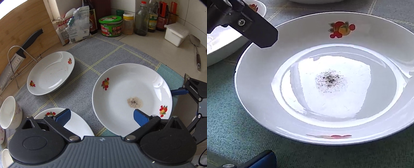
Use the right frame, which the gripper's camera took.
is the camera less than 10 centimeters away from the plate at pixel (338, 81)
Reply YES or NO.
NO

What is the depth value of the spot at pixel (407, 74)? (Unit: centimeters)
Roughly 19.1 centimeters from the viewpoint.

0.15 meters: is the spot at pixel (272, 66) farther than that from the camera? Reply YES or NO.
YES

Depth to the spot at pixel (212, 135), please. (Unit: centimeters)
About 17.9 centimeters from the camera.

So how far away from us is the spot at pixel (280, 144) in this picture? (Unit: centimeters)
Looks like 16.6 centimeters.

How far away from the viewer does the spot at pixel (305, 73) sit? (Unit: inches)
It's 8.6 inches away.

